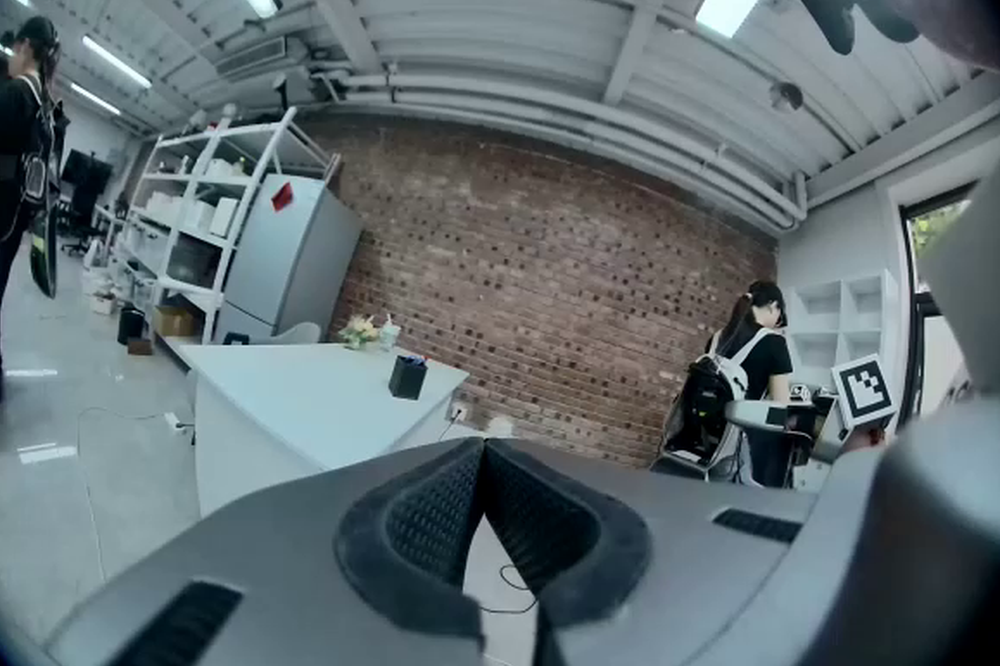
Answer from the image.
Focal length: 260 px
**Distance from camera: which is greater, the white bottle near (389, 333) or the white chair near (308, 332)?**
The white bottle is the more distant one.

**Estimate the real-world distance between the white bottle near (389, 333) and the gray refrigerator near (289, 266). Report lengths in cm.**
Around 67.2 cm.

